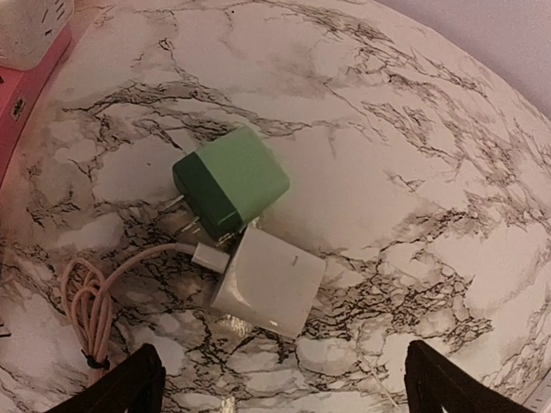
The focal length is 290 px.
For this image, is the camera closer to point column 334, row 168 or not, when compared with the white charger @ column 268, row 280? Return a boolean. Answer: false
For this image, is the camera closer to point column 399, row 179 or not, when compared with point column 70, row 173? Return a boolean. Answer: false
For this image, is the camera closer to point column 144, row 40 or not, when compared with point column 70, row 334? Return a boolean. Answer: false
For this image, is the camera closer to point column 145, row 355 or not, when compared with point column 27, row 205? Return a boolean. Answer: true
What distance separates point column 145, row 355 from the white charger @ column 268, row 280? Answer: roughly 6.1 cm
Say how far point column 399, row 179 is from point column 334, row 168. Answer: roughly 5.3 cm
